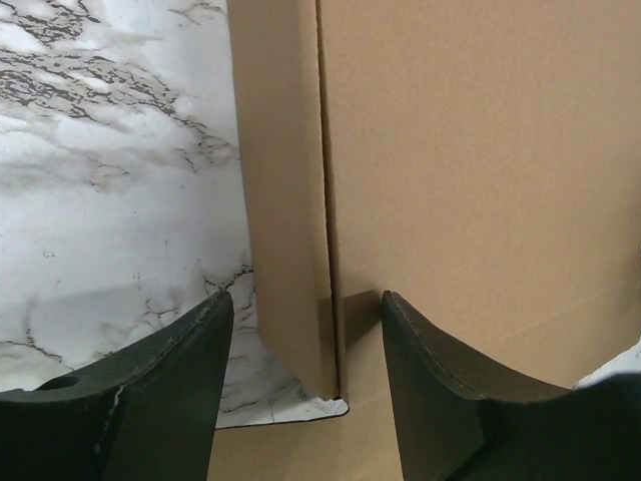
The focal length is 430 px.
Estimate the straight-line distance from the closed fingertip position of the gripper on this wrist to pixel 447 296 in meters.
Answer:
0.064

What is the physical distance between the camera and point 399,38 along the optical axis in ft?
0.460

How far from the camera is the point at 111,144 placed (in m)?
0.159

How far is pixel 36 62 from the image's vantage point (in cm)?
14.3

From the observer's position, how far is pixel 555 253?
8.43 inches

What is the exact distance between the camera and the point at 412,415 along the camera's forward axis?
97mm

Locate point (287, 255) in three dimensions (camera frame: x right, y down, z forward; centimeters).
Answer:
(-1.2, 0.5, 15.9)

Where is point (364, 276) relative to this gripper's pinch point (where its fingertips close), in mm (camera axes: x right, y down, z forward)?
(20, -8, 1)

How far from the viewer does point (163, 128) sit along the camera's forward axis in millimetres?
167

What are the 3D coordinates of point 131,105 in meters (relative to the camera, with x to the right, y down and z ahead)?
(-0.069, -0.049, 0.160)

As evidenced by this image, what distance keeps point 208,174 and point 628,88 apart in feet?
0.709

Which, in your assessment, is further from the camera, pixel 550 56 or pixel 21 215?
pixel 550 56

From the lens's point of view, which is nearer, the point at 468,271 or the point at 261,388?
the point at 468,271

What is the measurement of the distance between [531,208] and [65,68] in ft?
0.636

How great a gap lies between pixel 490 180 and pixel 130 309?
6.07 inches

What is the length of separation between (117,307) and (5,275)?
0.038 m

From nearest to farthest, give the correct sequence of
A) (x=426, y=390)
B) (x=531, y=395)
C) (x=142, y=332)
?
(x=531, y=395), (x=426, y=390), (x=142, y=332)

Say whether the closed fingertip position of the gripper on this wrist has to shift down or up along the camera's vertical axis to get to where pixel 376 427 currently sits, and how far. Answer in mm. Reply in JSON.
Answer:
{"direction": "down", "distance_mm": 51}

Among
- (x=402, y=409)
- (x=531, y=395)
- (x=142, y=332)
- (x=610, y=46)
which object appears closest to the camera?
(x=531, y=395)

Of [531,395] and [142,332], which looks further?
[142,332]

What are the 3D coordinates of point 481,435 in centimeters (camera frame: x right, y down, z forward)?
(2.1, 2.5, 5.6)

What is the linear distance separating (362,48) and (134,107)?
0.283 feet

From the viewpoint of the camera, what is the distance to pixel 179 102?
16.8 cm

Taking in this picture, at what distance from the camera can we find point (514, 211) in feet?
0.623

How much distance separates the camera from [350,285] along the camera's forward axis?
0.484 feet

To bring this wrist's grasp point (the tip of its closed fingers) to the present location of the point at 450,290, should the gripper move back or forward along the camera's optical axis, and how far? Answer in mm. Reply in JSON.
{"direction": "forward", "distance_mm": 28}

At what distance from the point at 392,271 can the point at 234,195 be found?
75 mm
